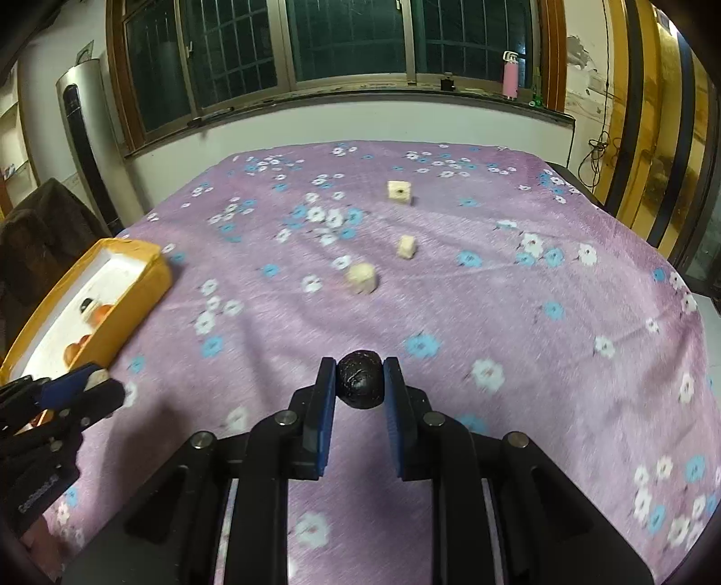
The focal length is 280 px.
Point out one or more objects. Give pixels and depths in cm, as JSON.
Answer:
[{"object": "wrinkly black ball-shaped fruit", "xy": [360, 380], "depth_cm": 10.6}]

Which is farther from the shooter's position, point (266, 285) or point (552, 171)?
point (552, 171)

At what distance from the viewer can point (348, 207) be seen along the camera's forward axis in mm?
296

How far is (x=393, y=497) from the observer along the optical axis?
116 mm

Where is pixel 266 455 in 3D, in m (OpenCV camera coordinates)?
(-0.023, 0.040, 0.058)

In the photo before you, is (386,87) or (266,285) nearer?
(266,285)

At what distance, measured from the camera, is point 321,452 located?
0.07 m

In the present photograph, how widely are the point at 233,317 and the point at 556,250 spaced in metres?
0.31

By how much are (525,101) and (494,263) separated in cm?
112.0

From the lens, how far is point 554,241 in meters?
0.22

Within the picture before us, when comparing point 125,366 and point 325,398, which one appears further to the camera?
point 125,366

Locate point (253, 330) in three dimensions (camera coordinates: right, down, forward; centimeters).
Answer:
(-8.0, 2.6, 20.4)

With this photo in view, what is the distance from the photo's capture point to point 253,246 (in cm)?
28.4

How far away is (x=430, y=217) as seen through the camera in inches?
11.13

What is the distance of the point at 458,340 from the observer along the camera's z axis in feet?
0.60

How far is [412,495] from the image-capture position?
11.5 cm

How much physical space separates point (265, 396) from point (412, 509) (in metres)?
0.11

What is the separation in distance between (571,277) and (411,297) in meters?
0.16
